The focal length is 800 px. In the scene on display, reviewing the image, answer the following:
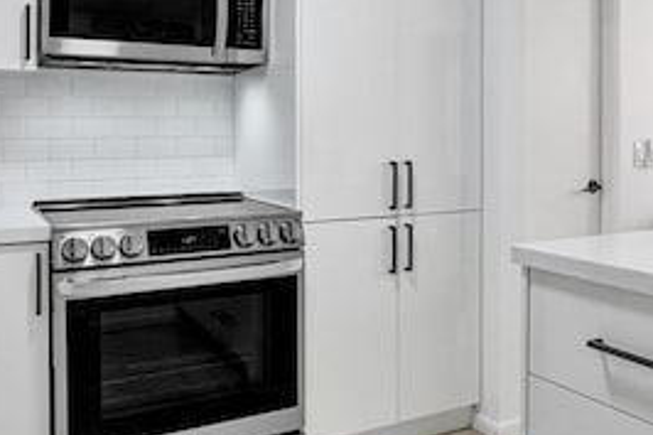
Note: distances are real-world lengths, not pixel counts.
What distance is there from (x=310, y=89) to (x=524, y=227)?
104 cm

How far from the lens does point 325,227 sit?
2875 millimetres

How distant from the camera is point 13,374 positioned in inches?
95.9

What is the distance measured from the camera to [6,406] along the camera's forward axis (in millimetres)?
2441

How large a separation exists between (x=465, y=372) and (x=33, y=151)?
183 centimetres

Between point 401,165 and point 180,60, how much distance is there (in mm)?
881

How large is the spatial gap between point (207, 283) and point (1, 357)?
1.95 ft

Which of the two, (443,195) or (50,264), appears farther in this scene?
(443,195)

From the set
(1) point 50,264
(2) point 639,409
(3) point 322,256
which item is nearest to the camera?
(2) point 639,409

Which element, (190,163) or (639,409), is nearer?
(639,409)

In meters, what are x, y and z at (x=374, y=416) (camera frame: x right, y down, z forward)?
(0.19, 0.72, 3.04)

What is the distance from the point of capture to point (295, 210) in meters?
2.77

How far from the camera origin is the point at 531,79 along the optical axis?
343 cm

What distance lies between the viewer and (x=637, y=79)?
3696 mm

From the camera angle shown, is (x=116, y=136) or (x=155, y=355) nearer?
(x=155, y=355)

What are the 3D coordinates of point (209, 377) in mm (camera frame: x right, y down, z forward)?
(-360, 499, 2690)

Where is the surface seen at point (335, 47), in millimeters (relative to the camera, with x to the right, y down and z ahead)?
(35, -609, 2813)

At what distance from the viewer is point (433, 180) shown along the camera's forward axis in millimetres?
3058

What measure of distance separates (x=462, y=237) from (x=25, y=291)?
1.57 m

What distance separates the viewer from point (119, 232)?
2460 mm

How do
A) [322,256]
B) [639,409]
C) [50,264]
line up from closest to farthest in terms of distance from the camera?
[639,409] < [50,264] < [322,256]

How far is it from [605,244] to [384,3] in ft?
4.61

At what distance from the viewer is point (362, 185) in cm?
292
